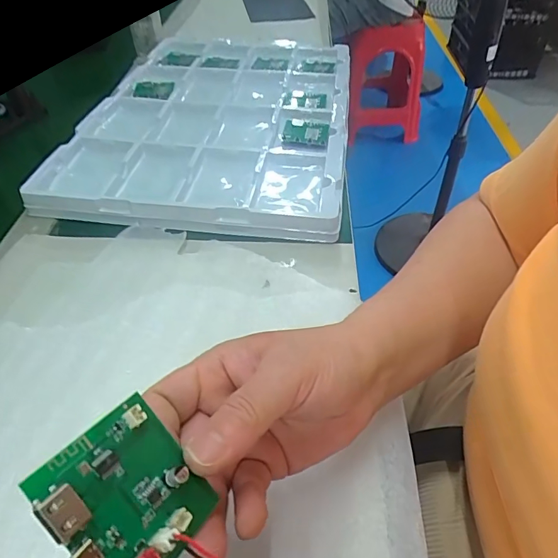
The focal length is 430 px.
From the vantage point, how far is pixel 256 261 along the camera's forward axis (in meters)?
0.387

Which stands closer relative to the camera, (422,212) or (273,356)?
(273,356)

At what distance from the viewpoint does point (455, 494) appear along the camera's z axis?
0.964ft

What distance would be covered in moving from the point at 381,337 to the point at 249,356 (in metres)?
0.078

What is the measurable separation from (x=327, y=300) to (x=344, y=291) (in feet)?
0.065

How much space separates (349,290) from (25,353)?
0.847ft

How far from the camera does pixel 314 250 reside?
409 millimetres

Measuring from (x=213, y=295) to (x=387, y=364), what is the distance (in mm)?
167

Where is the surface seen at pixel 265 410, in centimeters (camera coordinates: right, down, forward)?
(-0.6, 5.6, 18.3)

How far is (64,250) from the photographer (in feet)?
1.311

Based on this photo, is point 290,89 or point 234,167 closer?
point 234,167

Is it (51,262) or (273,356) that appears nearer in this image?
(273,356)

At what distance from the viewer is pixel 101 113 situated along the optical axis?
1.730ft

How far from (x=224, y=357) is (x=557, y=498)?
155 mm

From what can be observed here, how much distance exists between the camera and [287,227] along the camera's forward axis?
40.3cm

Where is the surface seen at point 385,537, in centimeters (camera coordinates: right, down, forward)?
(5.9, 14.5, 23.8)

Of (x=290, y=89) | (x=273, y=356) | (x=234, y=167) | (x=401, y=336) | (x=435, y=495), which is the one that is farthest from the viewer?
(x=290, y=89)

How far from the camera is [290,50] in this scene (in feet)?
2.270

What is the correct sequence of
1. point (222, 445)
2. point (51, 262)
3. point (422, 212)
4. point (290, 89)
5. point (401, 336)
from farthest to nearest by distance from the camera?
point (422, 212)
point (290, 89)
point (51, 262)
point (401, 336)
point (222, 445)

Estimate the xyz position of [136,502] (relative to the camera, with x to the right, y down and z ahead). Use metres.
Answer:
(-0.051, 0.080, 0.152)

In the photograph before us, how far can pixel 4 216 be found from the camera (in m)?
0.648

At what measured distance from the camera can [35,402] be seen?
0.290 m

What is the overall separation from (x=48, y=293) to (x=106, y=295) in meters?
0.046
